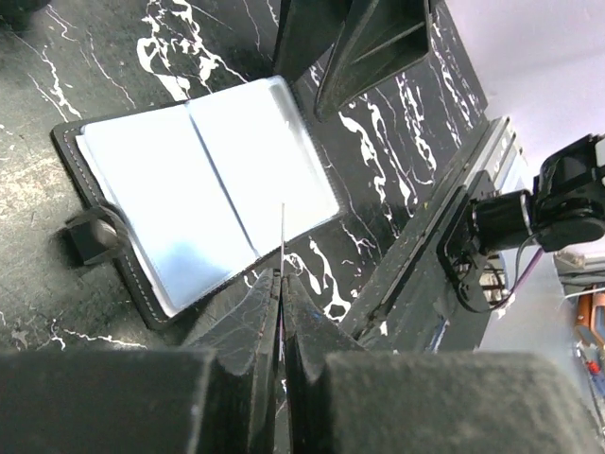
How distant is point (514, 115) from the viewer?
671 mm

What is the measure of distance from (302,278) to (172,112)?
130 millimetres

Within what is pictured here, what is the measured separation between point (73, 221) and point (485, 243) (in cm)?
41.7

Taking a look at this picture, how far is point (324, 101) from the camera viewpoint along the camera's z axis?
9.61 inches

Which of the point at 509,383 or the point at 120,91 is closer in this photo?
the point at 509,383

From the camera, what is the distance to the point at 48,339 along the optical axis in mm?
159

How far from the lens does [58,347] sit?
16.0cm

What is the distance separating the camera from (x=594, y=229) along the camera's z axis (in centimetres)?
38.0

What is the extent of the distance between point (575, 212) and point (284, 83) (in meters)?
0.298

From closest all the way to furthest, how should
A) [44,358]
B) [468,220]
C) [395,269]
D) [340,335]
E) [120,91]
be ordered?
[44,358], [340,335], [120,91], [395,269], [468,220]

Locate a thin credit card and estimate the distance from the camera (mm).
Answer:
(282, 236), 245 mm

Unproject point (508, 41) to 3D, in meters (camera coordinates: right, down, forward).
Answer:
(0.305, -0.276, 0.616)

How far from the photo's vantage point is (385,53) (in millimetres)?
249

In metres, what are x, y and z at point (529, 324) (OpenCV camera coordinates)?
(0.305, 0.131, 0.555)

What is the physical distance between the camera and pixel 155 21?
0.753 ft

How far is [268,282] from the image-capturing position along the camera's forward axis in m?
0.128

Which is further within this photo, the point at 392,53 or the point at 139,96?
the point at 392,53

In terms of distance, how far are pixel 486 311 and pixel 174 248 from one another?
38.1 centimetres
